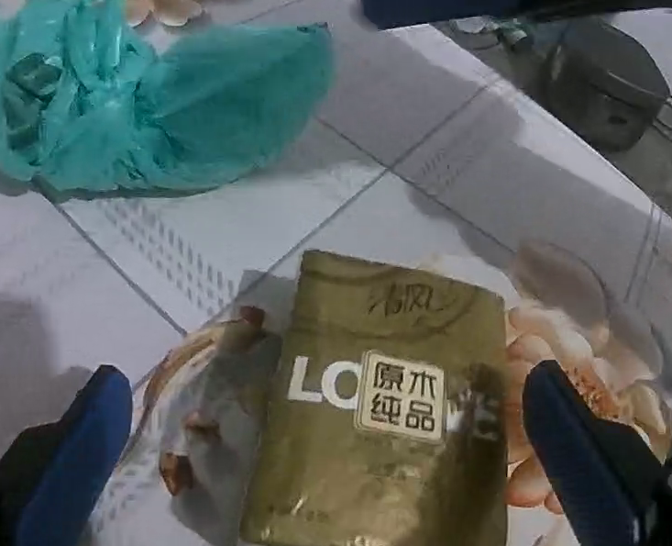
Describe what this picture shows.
A gold packet with white lettering and Chinese characters lies on a pale, flower-patterned tablecloth between dark gripper fingers, with a crumpled teal plastic bag and some small brown scraps nearby.
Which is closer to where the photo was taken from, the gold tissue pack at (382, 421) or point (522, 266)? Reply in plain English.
Going with the gold tissue pack at (382, 421).
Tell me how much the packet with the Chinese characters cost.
I can't tell its price from the photo.
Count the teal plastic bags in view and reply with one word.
One
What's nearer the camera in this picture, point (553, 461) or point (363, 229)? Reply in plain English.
Going with point (553, 461).
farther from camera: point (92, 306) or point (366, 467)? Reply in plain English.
Point (92, 306) is the farther one.
